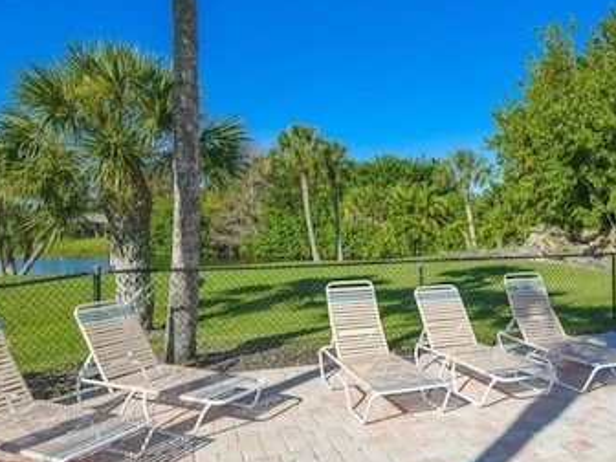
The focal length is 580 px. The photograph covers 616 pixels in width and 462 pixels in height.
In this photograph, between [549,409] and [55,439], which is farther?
[549,409]

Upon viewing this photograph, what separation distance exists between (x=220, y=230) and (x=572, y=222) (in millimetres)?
23617

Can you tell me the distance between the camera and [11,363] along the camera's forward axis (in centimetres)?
463

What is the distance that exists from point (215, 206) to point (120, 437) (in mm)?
34123

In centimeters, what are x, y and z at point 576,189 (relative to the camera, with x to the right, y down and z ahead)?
(1019, -158, 2166)

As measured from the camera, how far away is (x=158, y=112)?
8705 mm

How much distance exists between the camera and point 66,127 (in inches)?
339

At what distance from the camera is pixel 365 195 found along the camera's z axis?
38.1 meters

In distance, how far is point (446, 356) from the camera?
5.94m

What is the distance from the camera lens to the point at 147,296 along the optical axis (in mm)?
9416

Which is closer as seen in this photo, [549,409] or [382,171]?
[549,409]

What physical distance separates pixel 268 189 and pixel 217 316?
27381 millimetres

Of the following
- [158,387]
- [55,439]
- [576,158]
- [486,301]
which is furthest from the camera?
[576,158]

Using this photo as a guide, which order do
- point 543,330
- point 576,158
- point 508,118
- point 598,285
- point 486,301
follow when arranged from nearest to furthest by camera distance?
point 543,330
point 486,301
point 598,285
point 576,158
point 508,118

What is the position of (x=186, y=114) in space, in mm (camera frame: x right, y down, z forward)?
(-1432, -1385, 6864)

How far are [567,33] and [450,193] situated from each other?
39.5 ft

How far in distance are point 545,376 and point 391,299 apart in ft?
24.3

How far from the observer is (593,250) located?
24.1 metres

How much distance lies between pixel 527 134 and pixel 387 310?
48.4ft

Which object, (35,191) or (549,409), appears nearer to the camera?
(549,409)

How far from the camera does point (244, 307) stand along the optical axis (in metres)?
12.7

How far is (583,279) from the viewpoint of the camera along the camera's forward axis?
16511 millimetres

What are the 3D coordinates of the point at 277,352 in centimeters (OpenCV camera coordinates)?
(-39, 160, 784)
